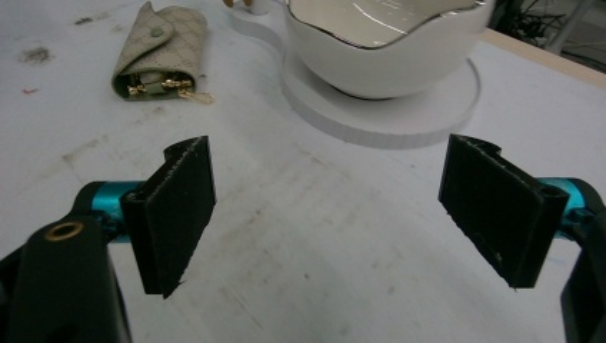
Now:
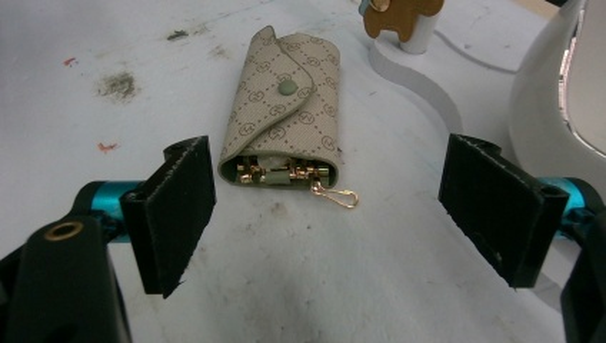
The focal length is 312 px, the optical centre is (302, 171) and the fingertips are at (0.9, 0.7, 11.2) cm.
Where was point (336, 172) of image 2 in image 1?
[194, 80]
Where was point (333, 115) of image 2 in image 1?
[193, 50]
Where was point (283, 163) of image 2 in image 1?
[157, 77]
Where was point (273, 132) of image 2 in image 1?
[147, 58]
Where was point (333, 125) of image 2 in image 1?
[193, 55]
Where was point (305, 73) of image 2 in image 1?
[170, 24]
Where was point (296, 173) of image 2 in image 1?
[166, 82]
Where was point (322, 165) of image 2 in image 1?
[185, 78]
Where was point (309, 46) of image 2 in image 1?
[178, 12]
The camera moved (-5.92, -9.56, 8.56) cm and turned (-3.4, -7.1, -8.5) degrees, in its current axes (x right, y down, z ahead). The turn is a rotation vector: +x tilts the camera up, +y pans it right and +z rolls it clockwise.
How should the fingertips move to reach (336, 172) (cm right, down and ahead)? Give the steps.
In image 1: (194, 80)
Lens distortion: small
With the camera's turn undone = (194, 80) rotated by (3.4, 7.1, 8.5) degrees = (249, 51)
Shift in y = 51 - 172 = -121 px
Pixels from centre = 51 - 171 = -120 px
Depth = (focal length · move down - pixels from centre · move ahead) / shift = (312 · (-9.56) - (-120) · 8.56) / (-121) = (-2982.72 - (-1027.2)) / (-121) = -1955.52 / (-121) = 16.2 cm
Right of the camera = (x - centre x) · depth / focal length = (336 - 302) · 16.2 / 312 = 1.8 cm
Down from the camera = (y - centre y) · depth / focal length = (172 - 171) · 16.2 / 312 = 0.1 cm
From the fingertips = (right, down, depth) - fingertips = (1.8, 0.1, 16.2) - (0.9, 0.7, 11.2) = (0.9, -0.6, 5.0) cm
Between the fingers? no
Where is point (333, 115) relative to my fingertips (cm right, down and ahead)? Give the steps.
In image 1: (193, 50)
Lens distortion: small
With the camera's turn undone = (193, 50) rotated by (3.4, 7.1, 8.5) degrees = (252, 20)
Shift in y = 20 - 115 = -95 px
Pixels from centre = 20 - 171 = -151 px
Depth = (focal length · move down - pixels from centre · move ahead) / shift = (312 · (-9.56) - (-151) · 8.56) / (-95) = (-2982.72 - (-1292.56)) / (-95) = -1690.16 / (-95) = 17.8 cm
Right of the camera = (x - centre x) · depth / focal length = (333 - 302) · 17.8 / 312 = 1.8 cm
Down from the camera = (y - centre y) · depth / focal length = (115 - 171) · 17.8 / 312 = -3.2 cm
From the fingertips = (right, down, depth) - fingertips = (1.8, -3.2, 17.8) - (0.9, 0.7, 11.2) = (0.9, -3.9, 6.6) cm
Between the fingers? no
